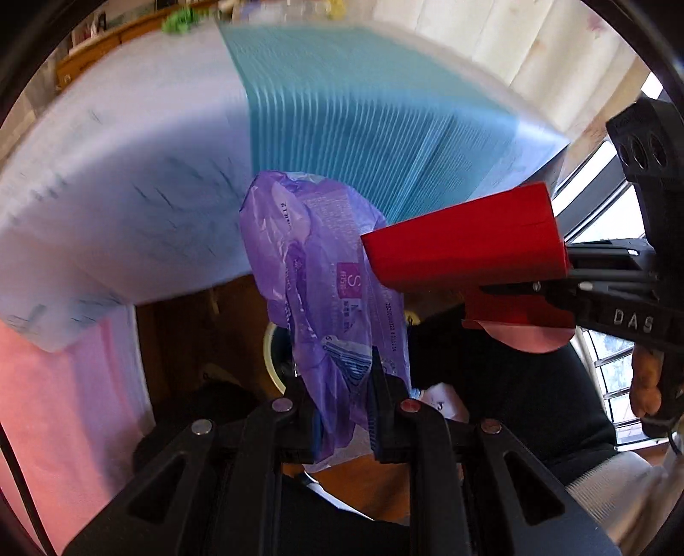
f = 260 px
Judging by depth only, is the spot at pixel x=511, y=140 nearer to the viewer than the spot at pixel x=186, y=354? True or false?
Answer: true
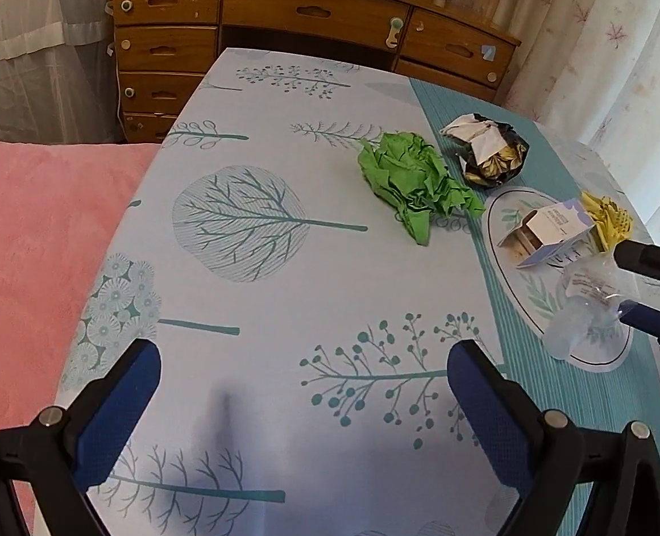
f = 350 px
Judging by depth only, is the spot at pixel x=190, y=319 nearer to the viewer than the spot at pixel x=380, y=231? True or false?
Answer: true
